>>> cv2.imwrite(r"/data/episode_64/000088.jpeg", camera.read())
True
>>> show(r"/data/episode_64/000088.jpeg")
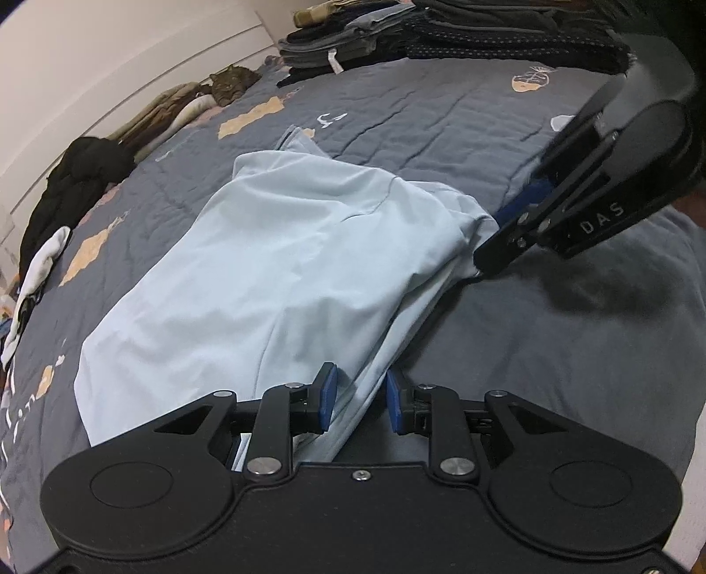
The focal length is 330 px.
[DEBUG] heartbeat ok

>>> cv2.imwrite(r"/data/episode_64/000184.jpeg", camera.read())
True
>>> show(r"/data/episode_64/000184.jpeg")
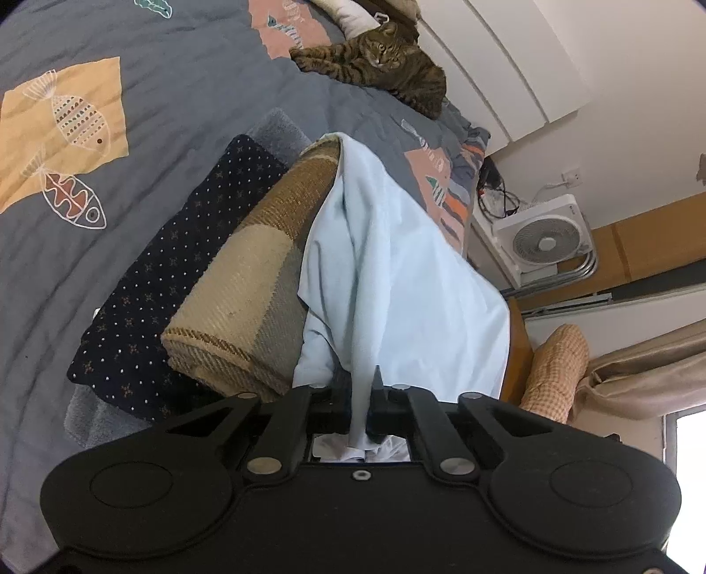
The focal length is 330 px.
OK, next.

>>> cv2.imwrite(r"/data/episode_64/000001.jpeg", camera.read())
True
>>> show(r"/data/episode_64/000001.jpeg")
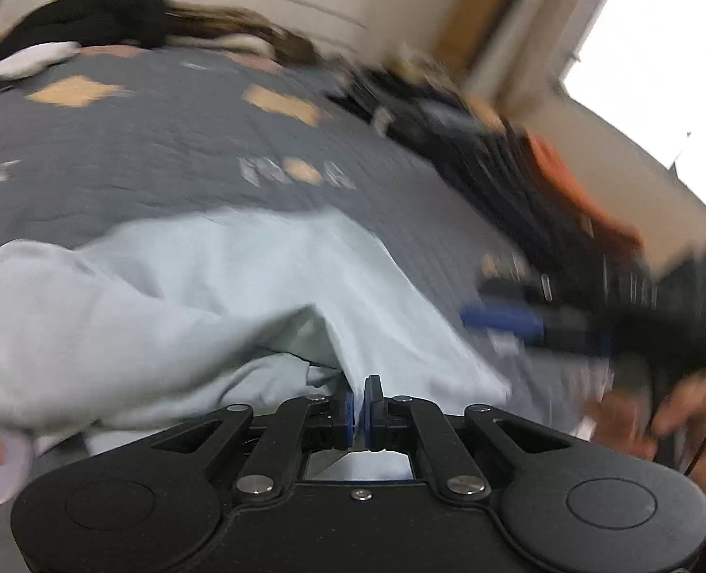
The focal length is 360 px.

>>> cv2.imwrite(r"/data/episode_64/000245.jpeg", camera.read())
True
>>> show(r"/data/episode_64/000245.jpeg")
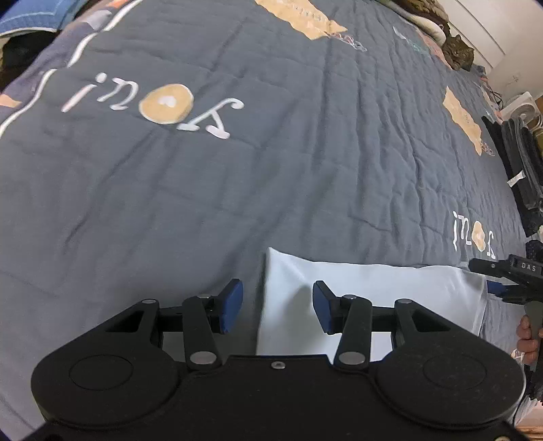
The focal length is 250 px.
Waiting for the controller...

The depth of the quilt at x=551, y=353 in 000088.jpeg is 0.146 metres.
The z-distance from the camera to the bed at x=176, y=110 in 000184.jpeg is 0.328 metres.
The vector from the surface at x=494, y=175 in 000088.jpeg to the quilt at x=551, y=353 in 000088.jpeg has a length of 0.166 metres.
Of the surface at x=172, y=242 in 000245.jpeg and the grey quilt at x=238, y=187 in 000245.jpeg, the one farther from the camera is the grey quilt at x=238, y=187 in 000245.jpeg.
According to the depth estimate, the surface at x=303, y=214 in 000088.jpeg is 0.230 metres from the camera.
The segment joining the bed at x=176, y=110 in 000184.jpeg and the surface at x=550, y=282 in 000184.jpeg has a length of 1.171 metres.
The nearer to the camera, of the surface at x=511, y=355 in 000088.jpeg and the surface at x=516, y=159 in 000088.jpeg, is the surface at x=511, y=355 in 000088.jpeg.
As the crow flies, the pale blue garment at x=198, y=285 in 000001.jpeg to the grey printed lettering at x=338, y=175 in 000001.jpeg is 0.401 metres.
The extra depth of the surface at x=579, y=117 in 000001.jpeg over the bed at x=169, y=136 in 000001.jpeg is 0.915 metres.
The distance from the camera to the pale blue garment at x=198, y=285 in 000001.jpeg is 0.292 metres.
